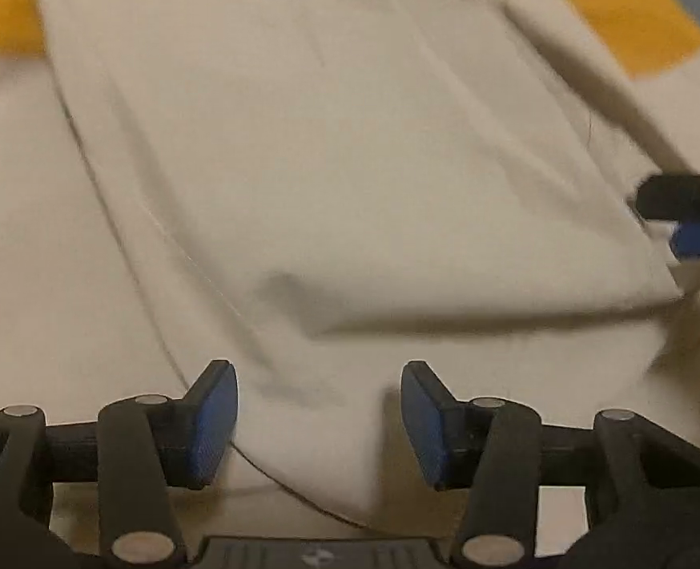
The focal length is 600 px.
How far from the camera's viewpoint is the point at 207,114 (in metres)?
0.204

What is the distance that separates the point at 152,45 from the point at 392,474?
0.580 feet

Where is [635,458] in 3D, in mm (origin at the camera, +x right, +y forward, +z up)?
(43, 80, -27)

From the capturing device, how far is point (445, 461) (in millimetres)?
101

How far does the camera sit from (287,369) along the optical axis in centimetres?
17.6

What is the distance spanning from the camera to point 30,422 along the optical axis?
0.285 ft

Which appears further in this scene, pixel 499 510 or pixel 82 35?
pixel 82 35

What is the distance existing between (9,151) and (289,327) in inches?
4.91

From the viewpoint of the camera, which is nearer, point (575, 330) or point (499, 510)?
point (499, 510)

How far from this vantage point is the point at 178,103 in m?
0.203

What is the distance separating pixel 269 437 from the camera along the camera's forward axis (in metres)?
0.166

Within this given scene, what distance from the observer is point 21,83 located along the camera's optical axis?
197mm

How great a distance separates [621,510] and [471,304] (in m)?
0.121

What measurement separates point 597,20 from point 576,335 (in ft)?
0.768

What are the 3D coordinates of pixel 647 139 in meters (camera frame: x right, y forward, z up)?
(0.132, 0.233, 0.061)

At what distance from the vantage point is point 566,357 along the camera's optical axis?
0.195 metres

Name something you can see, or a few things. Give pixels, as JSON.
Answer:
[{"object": "garment", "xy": [323, 145]}]
